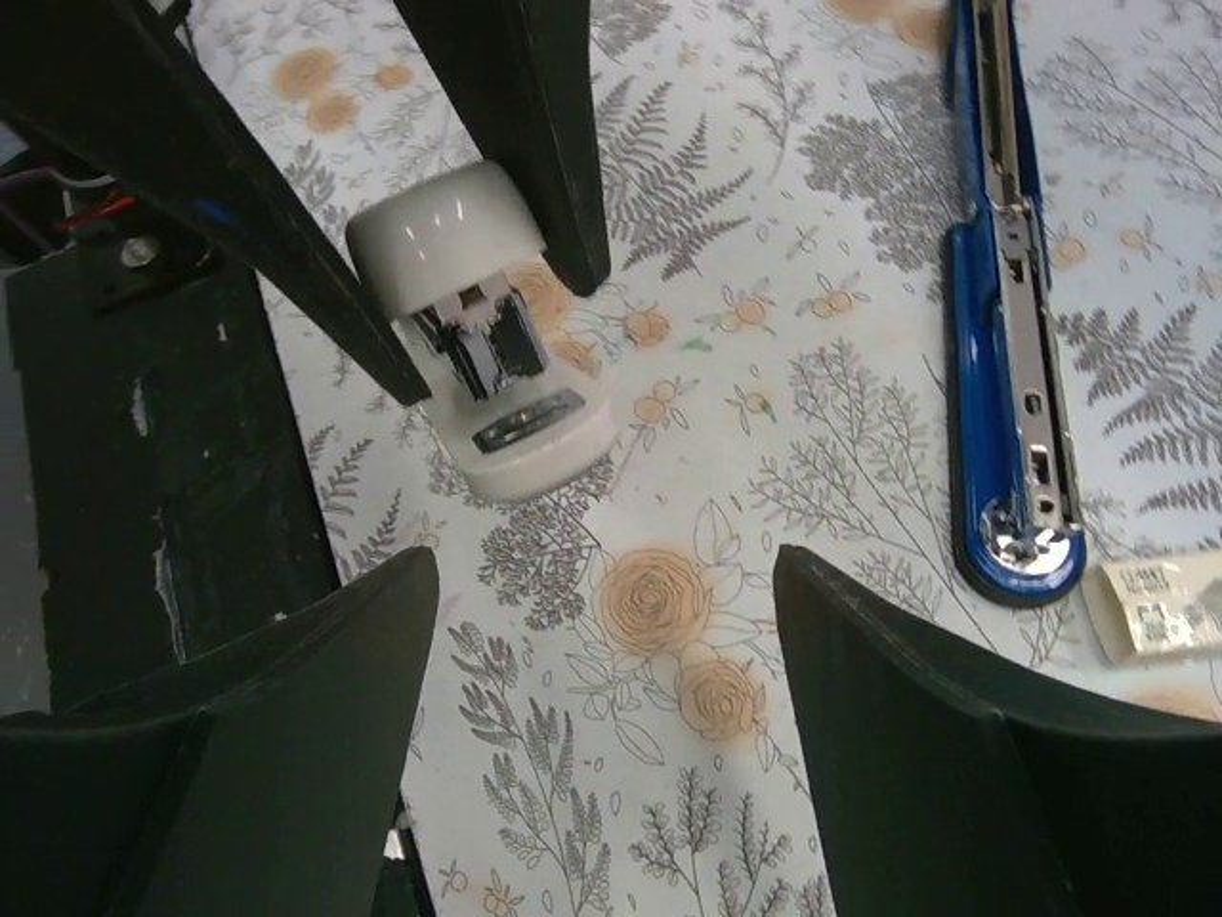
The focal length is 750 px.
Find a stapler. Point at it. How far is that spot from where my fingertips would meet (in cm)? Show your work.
Where the fingertips would meet: pixel (604, 563), depth ~ 14.9 cm
Stapler: pixel (524, 421), depth ~ 13.0 cm
Forward = object depth - fingertip depth = 13.0 - 14.9 = -1.9 cm
Right of the fingertips ~ -1.4 cm
Down from the fingertips ~ -2.7 cm
Distance = sqrt(forward**2 + right**2 + down**2) = sqrt((-1.9)**2 + (-1.4)**2 + (-2.7)**2) = 3.6 cm
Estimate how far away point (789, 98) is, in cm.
35.7
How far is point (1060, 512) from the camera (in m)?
0.23
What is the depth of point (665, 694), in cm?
26.0
